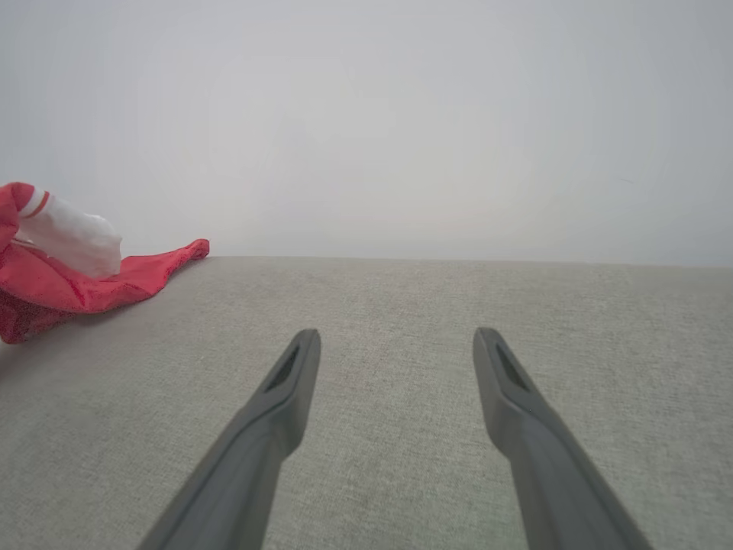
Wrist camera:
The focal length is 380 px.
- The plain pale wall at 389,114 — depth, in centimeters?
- The camera is separated from the plain pale wall at 389,114 by 44.9 cm.
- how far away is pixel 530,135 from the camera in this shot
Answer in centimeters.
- Pixel 530,135 lies at roughly 40.7 cm from the camera.
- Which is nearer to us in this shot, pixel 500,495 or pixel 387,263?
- Comparing how far pixel 500,495 and pixel 387,263 are from the camera, the nearer is pixel 500,495.
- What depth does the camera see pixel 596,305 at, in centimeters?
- The distance between the lens and pixel 596,305 is 25.4 cm.
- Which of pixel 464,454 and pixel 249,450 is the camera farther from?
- Of pixel 464,454 and pixel 249,450, the one farther from the camera is pixel 464,454.
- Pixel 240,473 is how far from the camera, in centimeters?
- Looking through the camera, pixel 240,473 is about 6.8 cm away.
